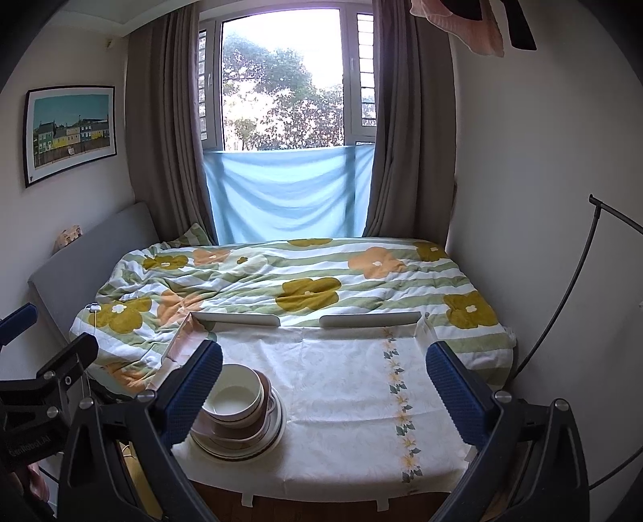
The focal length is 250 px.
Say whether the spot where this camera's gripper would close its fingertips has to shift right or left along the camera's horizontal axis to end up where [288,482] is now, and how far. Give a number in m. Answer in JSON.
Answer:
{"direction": "left", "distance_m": 0.056}

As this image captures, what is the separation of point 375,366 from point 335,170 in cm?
140.7

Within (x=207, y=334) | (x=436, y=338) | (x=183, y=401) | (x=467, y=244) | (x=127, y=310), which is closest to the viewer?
(x=183, y=401)

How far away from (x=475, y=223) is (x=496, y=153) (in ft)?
1.421

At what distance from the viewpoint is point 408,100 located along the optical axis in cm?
116.1

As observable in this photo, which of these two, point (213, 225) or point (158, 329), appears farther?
point (213, 225)

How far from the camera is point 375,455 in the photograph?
0.328 m

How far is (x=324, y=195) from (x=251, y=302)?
38.60 inches

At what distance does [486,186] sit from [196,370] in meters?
1.405

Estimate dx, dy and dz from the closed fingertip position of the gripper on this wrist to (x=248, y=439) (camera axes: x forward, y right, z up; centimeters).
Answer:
(16.3, -10.9, -20.9)

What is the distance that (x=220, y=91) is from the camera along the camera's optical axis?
1.243 meters

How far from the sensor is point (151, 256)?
1.220 m

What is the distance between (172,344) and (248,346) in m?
0.202

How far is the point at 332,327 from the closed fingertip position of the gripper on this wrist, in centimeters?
49.8

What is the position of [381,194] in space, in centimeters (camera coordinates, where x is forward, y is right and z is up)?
(149.0, 37.8, 50.9)

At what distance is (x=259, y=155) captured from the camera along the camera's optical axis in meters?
1.509

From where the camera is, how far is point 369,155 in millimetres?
1527

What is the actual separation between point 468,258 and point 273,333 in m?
1.223

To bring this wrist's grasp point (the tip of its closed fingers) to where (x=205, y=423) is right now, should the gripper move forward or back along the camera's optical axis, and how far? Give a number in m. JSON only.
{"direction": "forward", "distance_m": 0.184}

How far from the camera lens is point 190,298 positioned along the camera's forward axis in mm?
1050

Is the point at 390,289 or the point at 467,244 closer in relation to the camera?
the point at 390,289

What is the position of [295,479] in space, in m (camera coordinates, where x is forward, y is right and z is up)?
(0.294, -0.044, -0.335)

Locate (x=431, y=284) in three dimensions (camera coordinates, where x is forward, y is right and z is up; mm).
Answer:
(1100, 526, -52)

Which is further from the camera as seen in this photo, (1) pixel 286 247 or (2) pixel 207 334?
(1) pixel 286 247

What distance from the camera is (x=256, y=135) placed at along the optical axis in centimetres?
146.0

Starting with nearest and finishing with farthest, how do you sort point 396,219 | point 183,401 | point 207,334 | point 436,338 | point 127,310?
point 183,401 < point 436,338 < point 207,334 < point 127,310 < point 396,219

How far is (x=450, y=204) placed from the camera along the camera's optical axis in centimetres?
142.3
